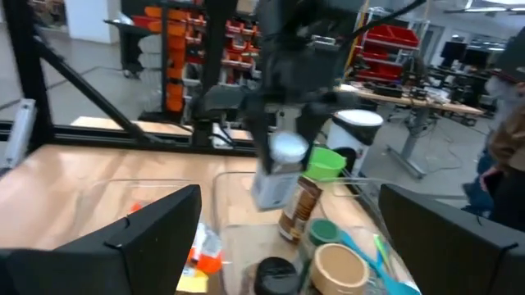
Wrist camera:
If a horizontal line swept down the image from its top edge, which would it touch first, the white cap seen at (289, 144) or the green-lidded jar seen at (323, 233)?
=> The white cap
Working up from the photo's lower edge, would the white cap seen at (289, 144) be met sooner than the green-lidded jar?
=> No
